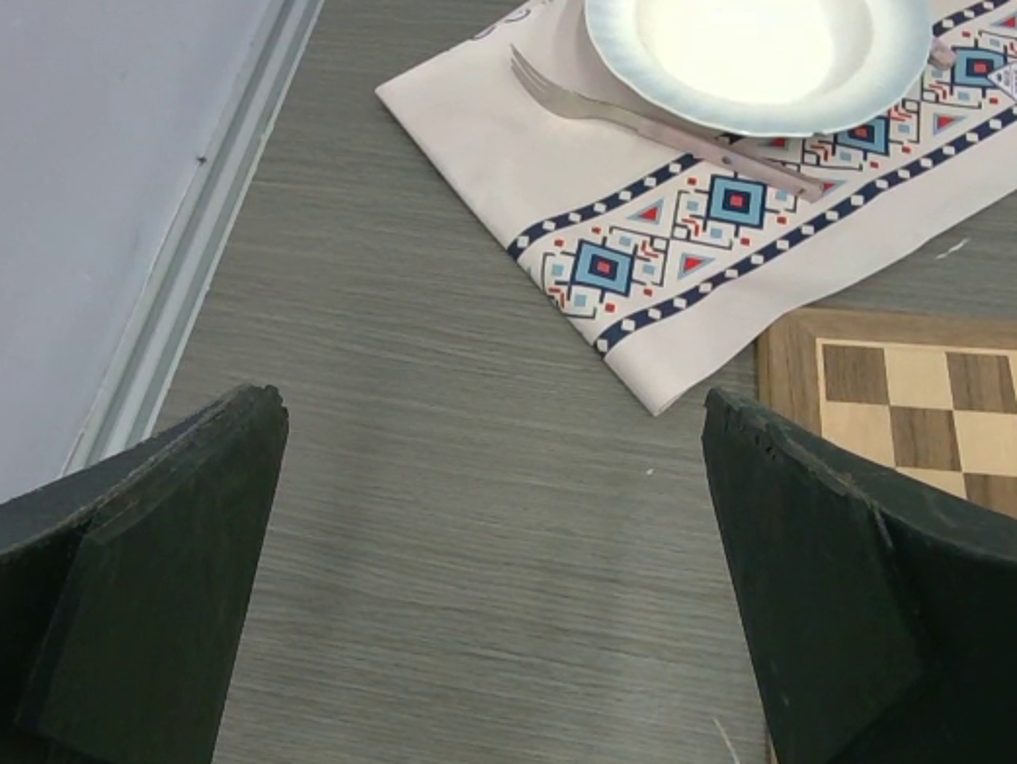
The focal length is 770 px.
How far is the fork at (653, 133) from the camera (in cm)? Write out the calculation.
True span ≈ 19.9 cm
Opposite edges: (514, 72), (807, 201)
Apparent span = √((807 − 514)² + (201 − 72)²) = 320 px
Distance = focal length × true span ÷ apparent span = 770 × 19.9 ÷ 320 = 47.9 cm
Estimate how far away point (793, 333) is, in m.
0.389
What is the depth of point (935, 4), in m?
0.509
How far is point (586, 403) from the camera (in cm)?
40.5
